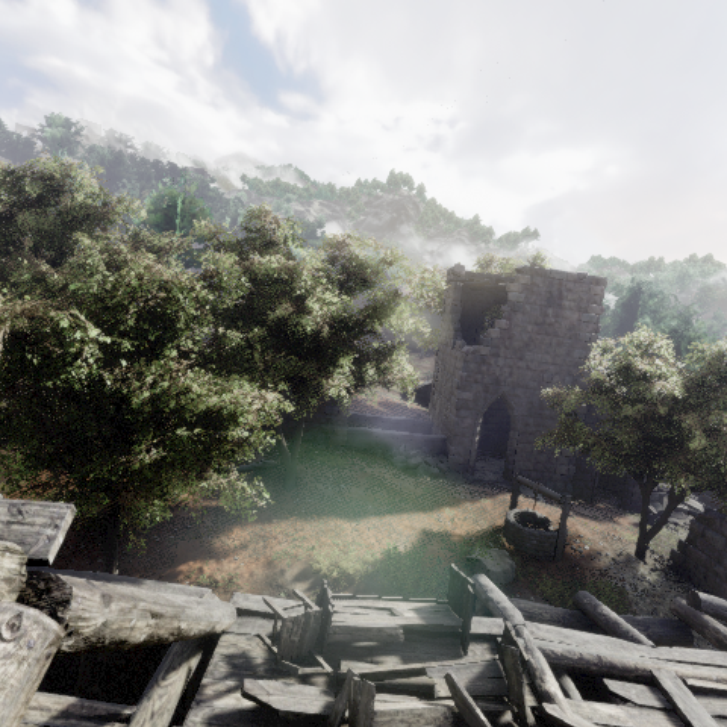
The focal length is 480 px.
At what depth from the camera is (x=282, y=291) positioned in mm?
12531

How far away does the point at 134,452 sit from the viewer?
9339 millimetres

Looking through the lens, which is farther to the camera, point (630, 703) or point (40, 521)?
point (630, 703)

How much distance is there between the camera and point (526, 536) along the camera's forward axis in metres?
14.7

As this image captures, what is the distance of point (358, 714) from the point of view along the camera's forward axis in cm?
508

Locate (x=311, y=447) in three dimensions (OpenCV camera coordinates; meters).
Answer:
(-2.05, 3.49, 20.25)

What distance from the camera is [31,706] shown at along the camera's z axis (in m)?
5.38

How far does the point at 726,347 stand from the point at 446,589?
35.8 ft

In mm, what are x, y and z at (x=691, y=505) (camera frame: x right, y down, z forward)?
(17223, 7443, 23905)

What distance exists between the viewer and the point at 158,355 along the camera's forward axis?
9.74 metres

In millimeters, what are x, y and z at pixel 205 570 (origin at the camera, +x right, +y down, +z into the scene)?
(-3780, 5048, 12160)

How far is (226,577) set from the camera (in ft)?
38.9

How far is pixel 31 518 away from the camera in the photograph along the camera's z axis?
310 cm

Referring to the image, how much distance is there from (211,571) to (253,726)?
718cm

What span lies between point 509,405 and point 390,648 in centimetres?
1579

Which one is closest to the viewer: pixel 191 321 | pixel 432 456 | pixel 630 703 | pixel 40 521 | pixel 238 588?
pixel 40 521

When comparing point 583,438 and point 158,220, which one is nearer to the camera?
point 583,438

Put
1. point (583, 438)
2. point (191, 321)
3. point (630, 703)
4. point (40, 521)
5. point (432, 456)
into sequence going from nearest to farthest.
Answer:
point (40, 521), point (630, 703), point (191, 321), point (583, 438), point (432, 456)

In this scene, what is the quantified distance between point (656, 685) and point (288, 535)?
30.4ft

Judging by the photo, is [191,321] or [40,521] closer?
[40,521]

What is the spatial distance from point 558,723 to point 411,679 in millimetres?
1861

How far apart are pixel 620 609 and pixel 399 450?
36.2 feet

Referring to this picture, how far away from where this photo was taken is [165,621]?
4.19m
